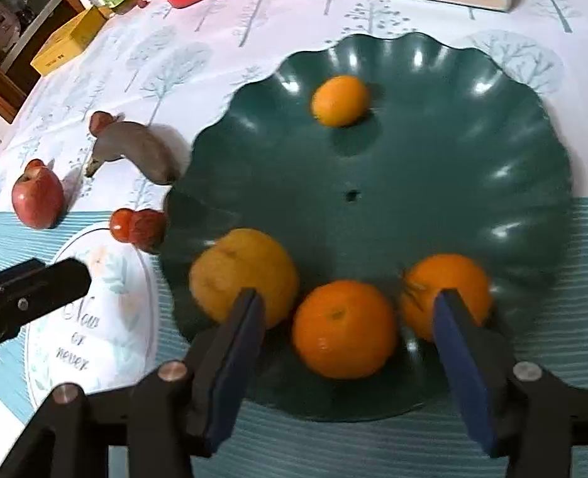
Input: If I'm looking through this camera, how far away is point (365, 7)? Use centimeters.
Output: Maybe 29.6cm.
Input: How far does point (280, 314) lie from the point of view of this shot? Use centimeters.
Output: Depth: 18.5cm.
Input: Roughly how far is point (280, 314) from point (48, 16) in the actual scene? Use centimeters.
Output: Around 180.1cm.
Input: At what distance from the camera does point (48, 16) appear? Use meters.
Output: Looks like 1.227m.
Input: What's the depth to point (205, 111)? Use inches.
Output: Around 12.7in.
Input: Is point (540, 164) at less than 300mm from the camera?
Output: yes
